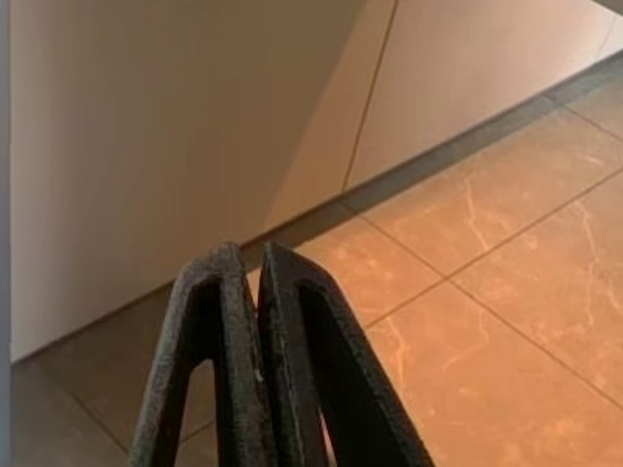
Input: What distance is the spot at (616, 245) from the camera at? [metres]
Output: 1.599
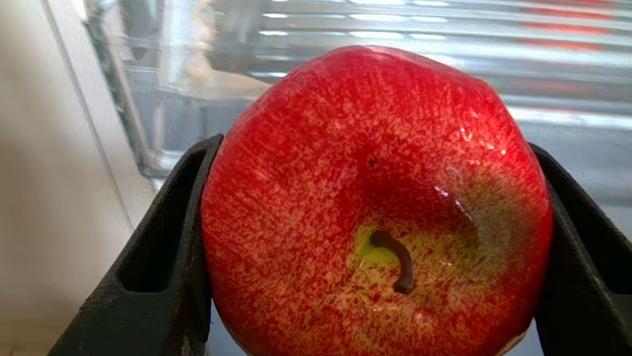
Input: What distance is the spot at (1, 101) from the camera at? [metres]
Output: 0.512
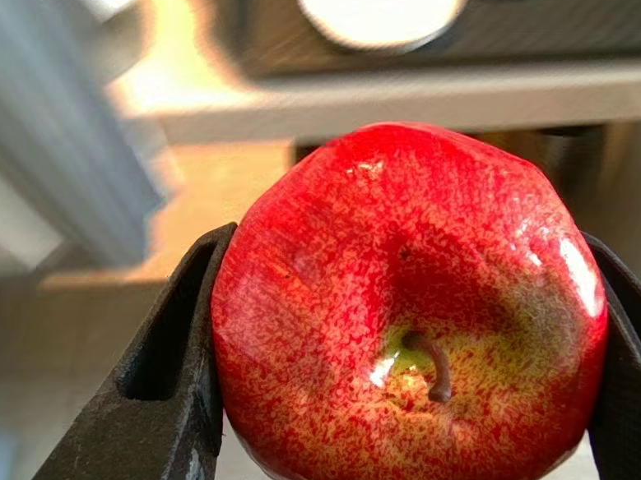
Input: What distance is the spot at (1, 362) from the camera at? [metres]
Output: 1.144
